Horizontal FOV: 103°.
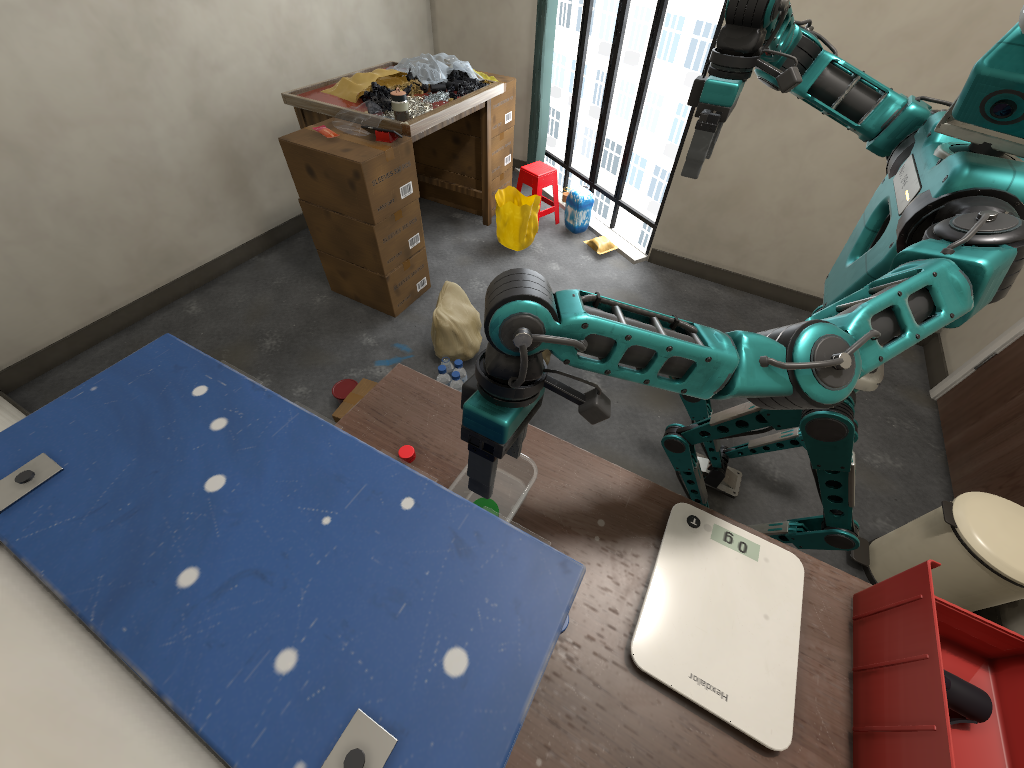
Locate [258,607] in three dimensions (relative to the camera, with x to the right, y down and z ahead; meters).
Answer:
(-0.138, 0.122, 0.223)

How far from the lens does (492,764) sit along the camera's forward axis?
0.608ft

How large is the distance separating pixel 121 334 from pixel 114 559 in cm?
232.4

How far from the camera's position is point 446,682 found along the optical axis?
0.204 metres

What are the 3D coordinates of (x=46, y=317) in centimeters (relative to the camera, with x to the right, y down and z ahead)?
(-191.3, -27.3, 167.8)

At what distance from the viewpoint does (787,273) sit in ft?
6.960

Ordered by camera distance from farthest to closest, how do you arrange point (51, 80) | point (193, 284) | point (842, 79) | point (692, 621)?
point (193, 284) → point (51, 80) → point (842, 79) → point (692, 621)

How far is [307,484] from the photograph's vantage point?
0.271 meters

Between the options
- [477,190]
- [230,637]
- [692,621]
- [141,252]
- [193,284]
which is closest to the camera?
[230,637]

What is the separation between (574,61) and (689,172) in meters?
11.145

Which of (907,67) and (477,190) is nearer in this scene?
(907,67)

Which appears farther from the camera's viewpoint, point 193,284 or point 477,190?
point 477,190

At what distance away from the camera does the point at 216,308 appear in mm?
2042

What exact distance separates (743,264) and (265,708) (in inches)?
100.43

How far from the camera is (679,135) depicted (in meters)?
7.661

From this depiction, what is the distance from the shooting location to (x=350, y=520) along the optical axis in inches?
10.07

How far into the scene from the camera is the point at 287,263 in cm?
231.2

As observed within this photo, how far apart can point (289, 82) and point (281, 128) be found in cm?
22.7

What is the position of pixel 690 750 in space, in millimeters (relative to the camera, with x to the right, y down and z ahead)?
(182, 374, 417)

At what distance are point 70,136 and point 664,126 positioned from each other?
8.831 m

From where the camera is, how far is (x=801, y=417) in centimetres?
81.5

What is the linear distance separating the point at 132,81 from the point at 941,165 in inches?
99.52

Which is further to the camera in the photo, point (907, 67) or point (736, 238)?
point (736, 238)
